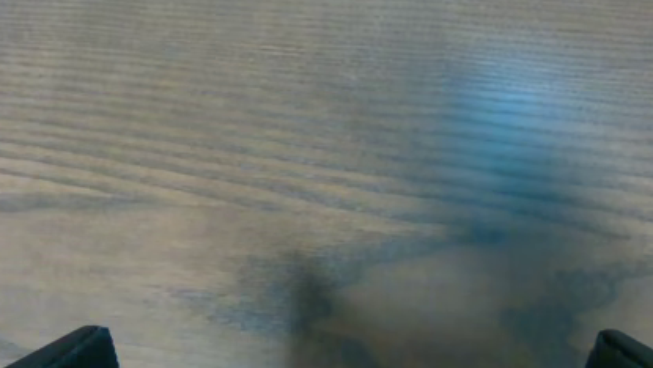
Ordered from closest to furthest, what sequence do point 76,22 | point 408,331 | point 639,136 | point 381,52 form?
point 408,331 → point 639,136 → point 381,52 → point 76,22

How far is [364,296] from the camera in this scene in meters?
0.187

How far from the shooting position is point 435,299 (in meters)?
0.184

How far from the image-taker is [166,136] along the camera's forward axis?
22.5 cm

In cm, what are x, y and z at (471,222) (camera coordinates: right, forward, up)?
(5.5, 19.4, -1.5)

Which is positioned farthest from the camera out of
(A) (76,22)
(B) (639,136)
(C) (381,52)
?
(A) (76,22)

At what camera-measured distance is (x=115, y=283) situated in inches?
7.88

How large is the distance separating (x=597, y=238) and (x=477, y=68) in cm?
8.7

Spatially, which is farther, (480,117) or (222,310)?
(480,117)

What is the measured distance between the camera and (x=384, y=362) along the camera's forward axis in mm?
177

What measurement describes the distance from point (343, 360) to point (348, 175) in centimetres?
7.1

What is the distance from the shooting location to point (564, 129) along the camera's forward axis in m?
0.205

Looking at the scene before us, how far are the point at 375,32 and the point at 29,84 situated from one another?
166 mm

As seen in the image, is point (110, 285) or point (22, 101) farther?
point (22, 101)

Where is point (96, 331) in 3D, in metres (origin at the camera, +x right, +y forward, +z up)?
(-0.041, 0.093, -0.026)

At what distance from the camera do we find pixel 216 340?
0.613ft

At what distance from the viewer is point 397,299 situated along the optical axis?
0.608ft

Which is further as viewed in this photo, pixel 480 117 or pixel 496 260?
pixel 480 117

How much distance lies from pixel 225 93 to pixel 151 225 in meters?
0.067

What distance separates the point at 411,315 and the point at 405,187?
0.050m

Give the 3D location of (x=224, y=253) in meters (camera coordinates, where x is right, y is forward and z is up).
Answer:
(-0.039, 0.200, -0.027)

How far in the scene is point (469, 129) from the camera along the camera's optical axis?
210 millimetres

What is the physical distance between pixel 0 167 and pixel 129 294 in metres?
0.090
